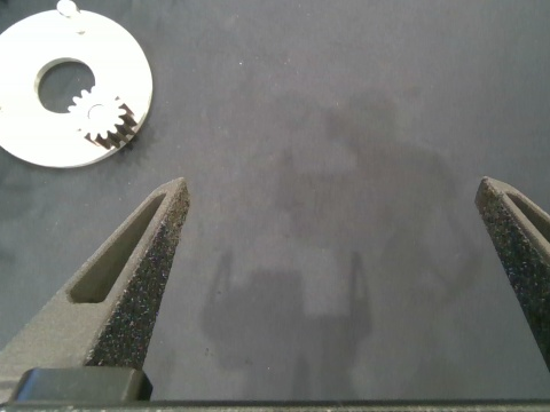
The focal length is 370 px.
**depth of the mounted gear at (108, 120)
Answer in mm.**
298

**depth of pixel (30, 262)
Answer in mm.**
301

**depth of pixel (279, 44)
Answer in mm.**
331

